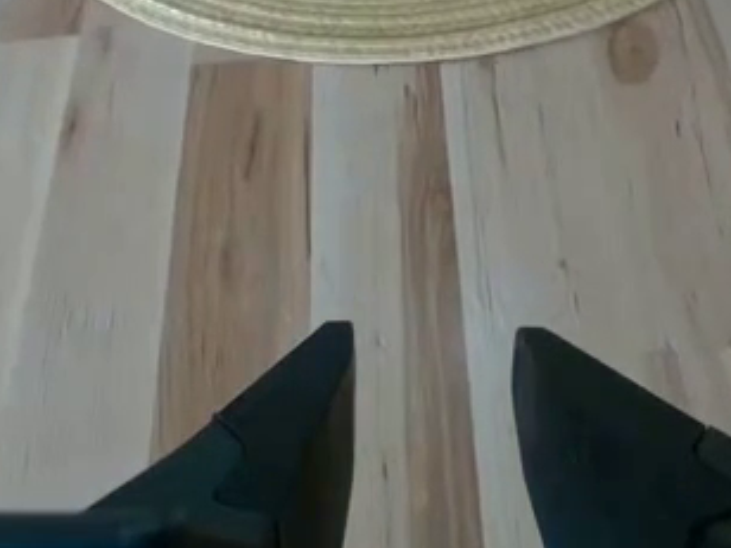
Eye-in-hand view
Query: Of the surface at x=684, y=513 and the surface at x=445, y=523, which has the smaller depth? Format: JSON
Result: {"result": "surface at x=684, y=513"}
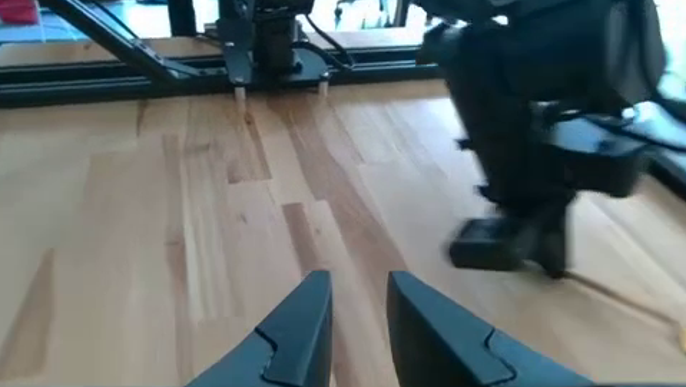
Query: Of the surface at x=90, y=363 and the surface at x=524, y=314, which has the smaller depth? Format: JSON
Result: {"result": "surface at x=90, y=363"}
